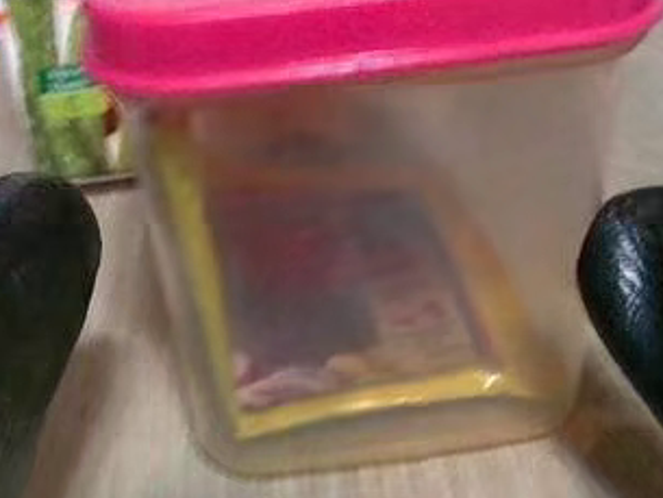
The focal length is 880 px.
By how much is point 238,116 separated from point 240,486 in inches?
1.90

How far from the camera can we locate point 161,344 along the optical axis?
132 millimetres

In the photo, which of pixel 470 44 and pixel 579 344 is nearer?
pixel 470 44

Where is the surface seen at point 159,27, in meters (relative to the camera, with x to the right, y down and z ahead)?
(-0.016, -0.020, 0.078)

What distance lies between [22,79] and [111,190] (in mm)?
29

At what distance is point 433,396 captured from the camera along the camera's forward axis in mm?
110

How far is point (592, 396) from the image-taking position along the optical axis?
118 millimetres

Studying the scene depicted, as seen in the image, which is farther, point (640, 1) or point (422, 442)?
point (422, 442)

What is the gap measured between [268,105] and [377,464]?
0.05 meters

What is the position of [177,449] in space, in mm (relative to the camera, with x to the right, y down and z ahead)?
(-20, 26, 115)

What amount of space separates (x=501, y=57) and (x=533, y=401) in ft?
0.16

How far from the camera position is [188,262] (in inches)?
3.83

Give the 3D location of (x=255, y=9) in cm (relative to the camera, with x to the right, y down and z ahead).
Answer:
(-0.7, -2.2, 7.9)

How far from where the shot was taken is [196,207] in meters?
0.09

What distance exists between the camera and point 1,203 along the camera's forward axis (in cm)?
8.6

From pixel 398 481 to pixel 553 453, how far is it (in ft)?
0.06

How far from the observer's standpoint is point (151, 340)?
133 millimetres

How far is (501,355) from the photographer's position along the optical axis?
10.9 cm

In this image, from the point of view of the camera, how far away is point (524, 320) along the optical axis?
0.11 meters

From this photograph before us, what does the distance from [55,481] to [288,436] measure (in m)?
0.03

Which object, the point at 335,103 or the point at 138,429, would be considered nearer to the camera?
the point at 335,103
